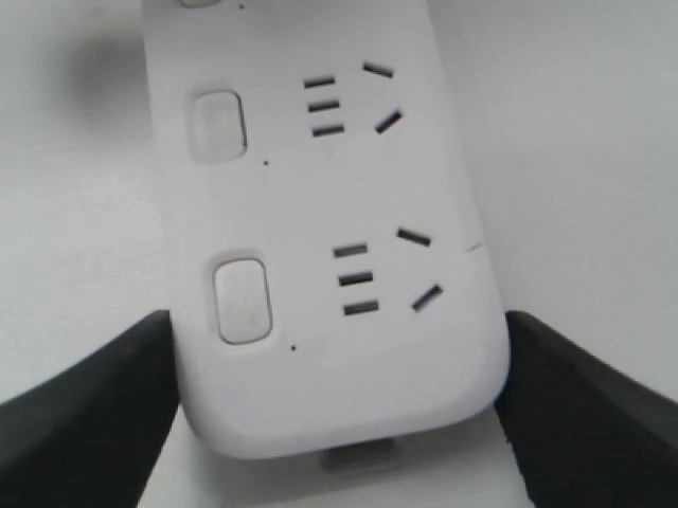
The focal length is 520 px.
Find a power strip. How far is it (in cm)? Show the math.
Pixel: (337, 312)
Edges: (167, 233), (471, 199)
Size in the image = sqrt((471 - 167)**2 + (233 - 199)**2) = 306 px
Physical size ~ 7.5 cm
Distance from the camera = focal length * physical size / size in the image = 520 * 7.5 / 306 = 12.7 cm
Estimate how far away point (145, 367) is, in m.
0.103
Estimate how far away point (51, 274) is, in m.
0.148
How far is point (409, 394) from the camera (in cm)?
11.2
